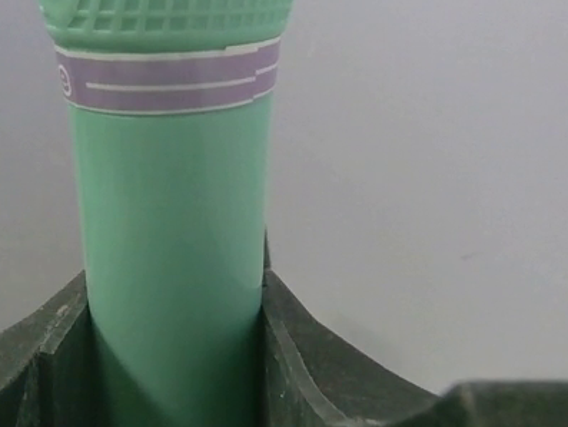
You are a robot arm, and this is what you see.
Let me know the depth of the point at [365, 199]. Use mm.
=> It's roughly 542 mm from the lens.
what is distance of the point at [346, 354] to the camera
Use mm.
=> It's 94 mm away.
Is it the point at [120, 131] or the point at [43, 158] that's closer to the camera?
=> The point at [120, 131].
